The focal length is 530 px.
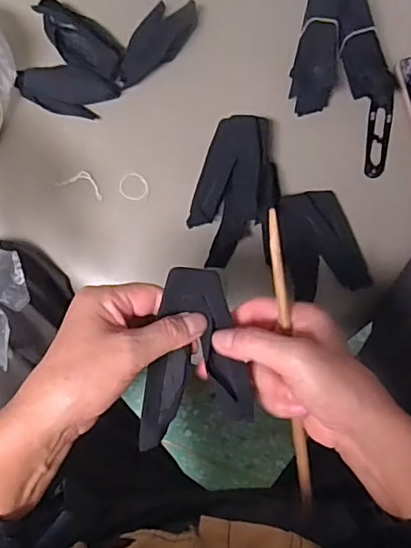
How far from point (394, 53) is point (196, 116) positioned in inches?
8.79

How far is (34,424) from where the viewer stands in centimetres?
29.0

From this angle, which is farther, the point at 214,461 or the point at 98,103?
the point at 214,461

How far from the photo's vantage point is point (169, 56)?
584mm

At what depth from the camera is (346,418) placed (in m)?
0.308

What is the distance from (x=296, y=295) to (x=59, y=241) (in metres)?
0.249

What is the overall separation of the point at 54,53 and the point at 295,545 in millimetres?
515

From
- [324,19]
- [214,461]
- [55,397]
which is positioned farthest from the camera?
[214,461]

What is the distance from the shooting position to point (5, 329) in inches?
16.79

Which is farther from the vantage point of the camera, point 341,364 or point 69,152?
point 69,152

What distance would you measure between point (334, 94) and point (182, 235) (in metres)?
0.220

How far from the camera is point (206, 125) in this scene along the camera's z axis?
22.18 inches

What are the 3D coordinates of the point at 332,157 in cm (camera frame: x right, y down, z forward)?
(13.2, -11.9, 57.3)

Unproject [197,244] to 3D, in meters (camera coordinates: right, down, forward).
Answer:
(-0.008, -0.029, 0.552)

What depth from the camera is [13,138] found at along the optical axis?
57.1 centimetres

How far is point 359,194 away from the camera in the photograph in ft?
1.853

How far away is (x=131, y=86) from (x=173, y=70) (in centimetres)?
4.7

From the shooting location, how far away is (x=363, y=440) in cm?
31.3

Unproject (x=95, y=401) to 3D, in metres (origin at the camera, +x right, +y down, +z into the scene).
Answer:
(-0.063, 0.073, 0.300)

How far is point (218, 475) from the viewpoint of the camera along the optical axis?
2.946 ft

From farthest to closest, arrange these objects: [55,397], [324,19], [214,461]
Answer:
[214,461] > [324,19] > [55,397]

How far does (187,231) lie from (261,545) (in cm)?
30.9
